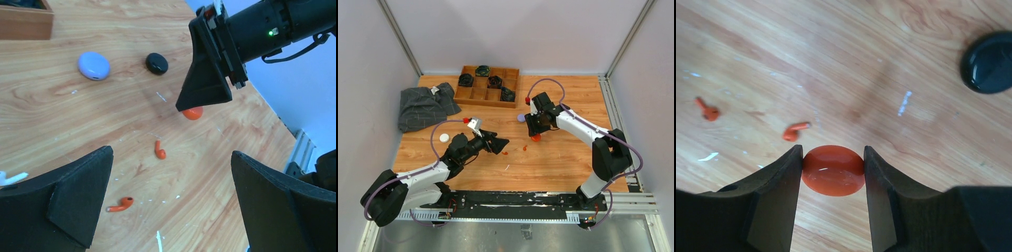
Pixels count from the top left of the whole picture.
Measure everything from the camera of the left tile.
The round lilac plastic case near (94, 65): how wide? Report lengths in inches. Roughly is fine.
2 inches

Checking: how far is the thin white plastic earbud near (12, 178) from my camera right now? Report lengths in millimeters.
208 millimeters

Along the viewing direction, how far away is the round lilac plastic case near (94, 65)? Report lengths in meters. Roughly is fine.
0.32 meters

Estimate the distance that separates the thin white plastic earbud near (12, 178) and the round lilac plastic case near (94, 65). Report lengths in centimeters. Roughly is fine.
19 centimeters

